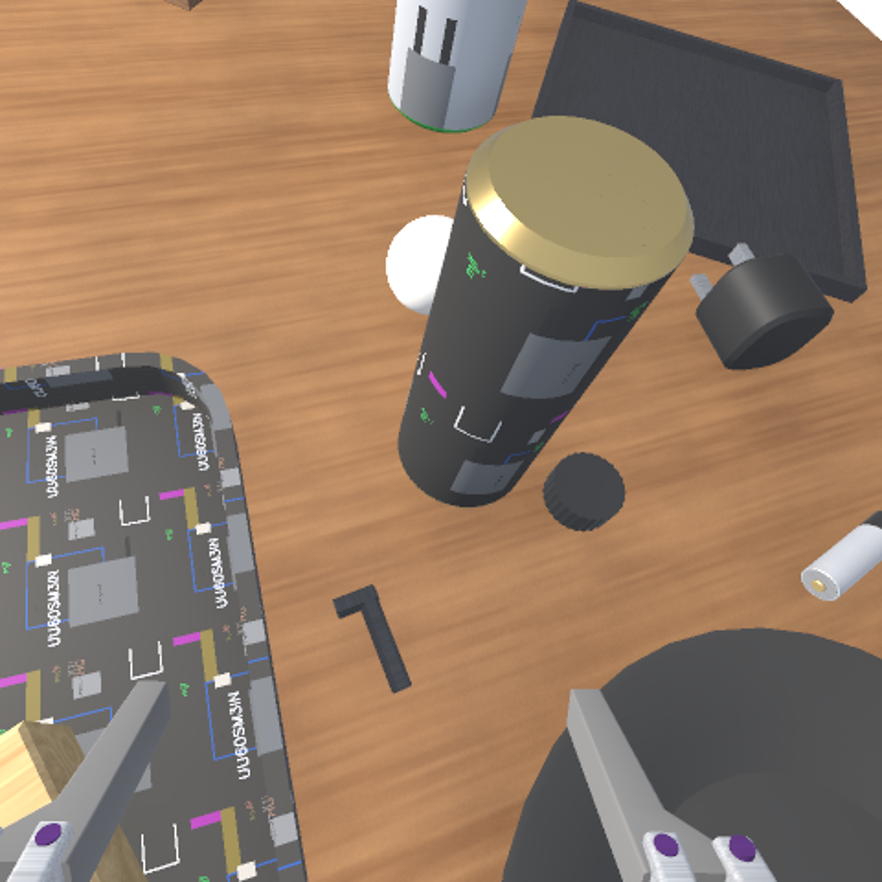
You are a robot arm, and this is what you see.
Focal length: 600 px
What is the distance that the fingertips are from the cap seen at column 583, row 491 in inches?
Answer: 4.6 inches
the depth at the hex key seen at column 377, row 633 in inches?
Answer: 8.1 inches
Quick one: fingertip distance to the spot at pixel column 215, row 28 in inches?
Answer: 15.6 inches
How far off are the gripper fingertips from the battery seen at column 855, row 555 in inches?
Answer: 7.9 inches
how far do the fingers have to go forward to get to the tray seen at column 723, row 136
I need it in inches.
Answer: 10.9 inches
